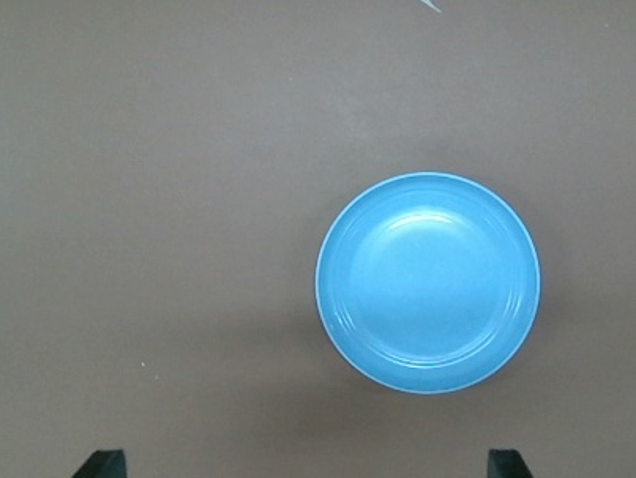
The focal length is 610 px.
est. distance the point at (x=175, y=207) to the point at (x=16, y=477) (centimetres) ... 31.4
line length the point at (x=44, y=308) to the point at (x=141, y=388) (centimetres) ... 12.1
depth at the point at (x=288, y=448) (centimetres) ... 58.7
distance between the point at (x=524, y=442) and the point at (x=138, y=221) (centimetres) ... 41.8
